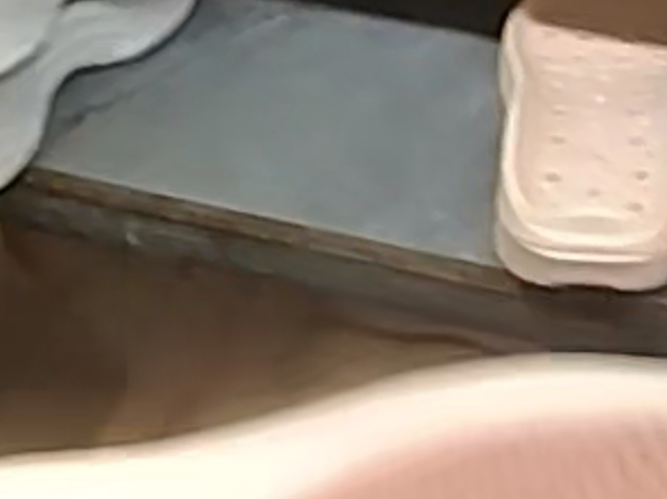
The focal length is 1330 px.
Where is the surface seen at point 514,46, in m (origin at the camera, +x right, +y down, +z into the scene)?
(0.093, -0.104, 0.683)

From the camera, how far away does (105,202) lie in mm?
659

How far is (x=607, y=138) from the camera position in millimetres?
609

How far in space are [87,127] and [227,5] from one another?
0.432 feet

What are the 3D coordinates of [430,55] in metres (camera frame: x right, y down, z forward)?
(0.053, -0.105, 0.725)

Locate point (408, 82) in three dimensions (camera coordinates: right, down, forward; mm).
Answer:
(40, -88, 707)

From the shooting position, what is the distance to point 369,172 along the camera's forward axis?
0.65 m

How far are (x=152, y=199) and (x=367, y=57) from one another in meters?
0.15

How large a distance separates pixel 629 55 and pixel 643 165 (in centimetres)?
11.4

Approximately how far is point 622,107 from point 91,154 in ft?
0.85

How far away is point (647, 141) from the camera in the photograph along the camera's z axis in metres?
0.60

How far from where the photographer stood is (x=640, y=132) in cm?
61.1

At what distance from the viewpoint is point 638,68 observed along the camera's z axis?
2.184ft

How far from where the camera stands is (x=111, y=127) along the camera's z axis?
2.276ft

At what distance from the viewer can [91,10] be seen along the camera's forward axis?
0.70 metres

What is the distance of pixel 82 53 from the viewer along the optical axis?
71.1 centimetres
